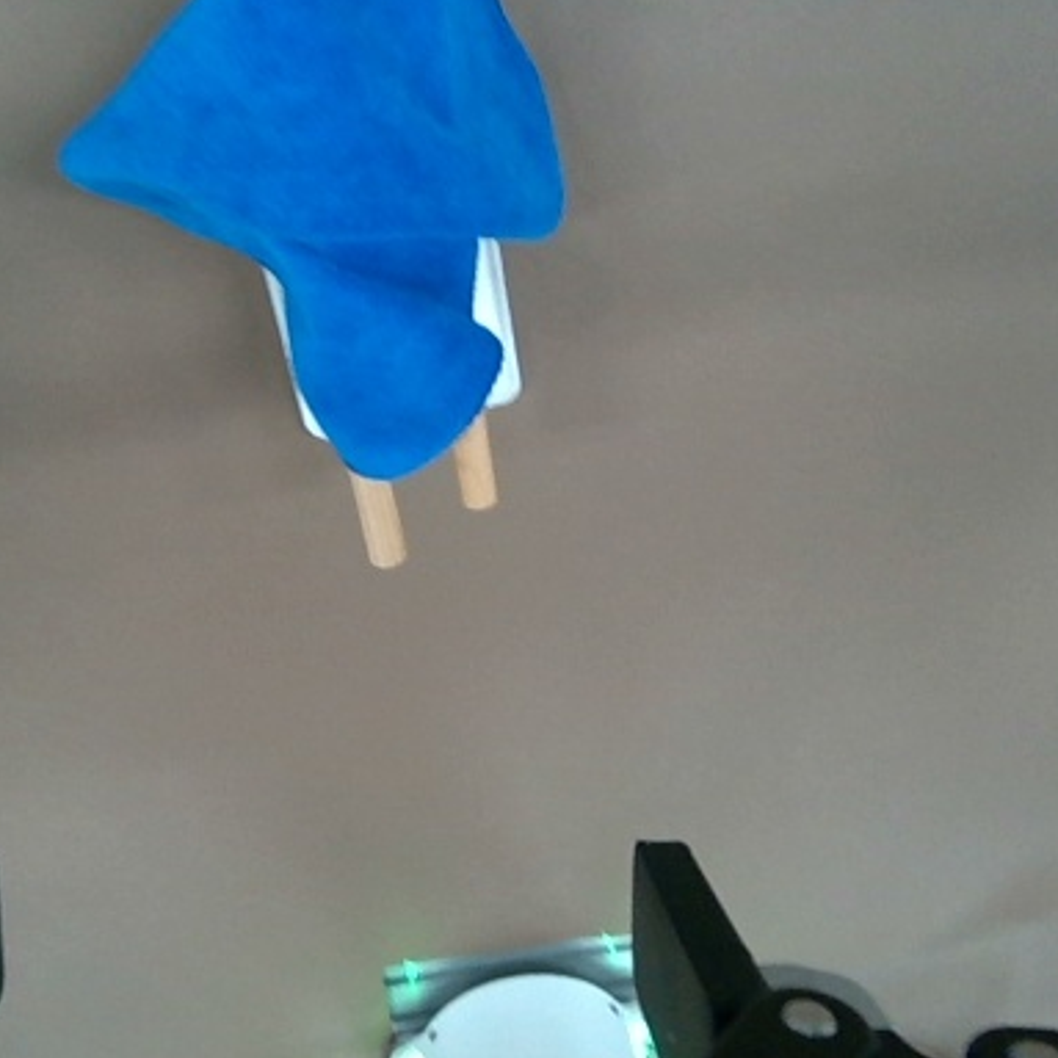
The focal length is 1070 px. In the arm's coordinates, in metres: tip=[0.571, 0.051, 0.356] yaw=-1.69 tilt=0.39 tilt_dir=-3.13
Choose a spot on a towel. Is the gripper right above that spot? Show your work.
Towel: at (330, 142)
Spot straight below the gripper: (320, 343)
Offset right in the picture ≈ 0.006 m
Offset up in the picture ≈ 0.067 m
Picture right, in the arm's axes = (cos(yaw), sin(yaw)) = (cos(-1.69), sin(-1.69)) = (-0.119, -0.993)
Picture up, in the arm's axes = (-sin(yaw), cos(yaw)) = (0.993, -0.119)
Move = offset right × picture right + offset up × picture up = 0.006 × (-0.119, -0.993) + 0.067 × (0.993, -0.119) = (0.066, -0.014) m
Target = tip + move = (0.571, 0.051) + (0.066, -0.014) = (0.637, 0.037) m
Length of the move = √(0.066² + (-0.014)²) = 0.067 m
Lined up (within 0.02 m)? 0.067 ≥ 0.02, so no
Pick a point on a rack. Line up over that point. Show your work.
Rack: at (379, 523)
Spot straight below the gripper: (320, 343)
Offset right in the picture ≈ 0.018 m
Offset up in the picture ≈ -0.078 m
Picture right, in the arm's axes = (cos(yaw), sin(yaw)) = (cos(-1.69), sin(-1.69)) = (-0.119, -0.993)
Picture up, in the arm's axes = (-sin(yaw), cos(yaw)) = (0.993, -0.119)
Move = offset right × picture right + offset up × picture up = 0.018 × (-0.119, -0.993) + (-0.078) × (0.993, -0.119) = (-0.080, -0.009) m
Target = tip + move = (0.571, 0.051) + (-0.080, -0.009) = (0.491, 0.042) m
Length of the move = √((-0.080)² + (-0.009)²) = 0.081 m
Lined up before moving (within 0.02 m)? 0.081 ≥ 0.02, so no
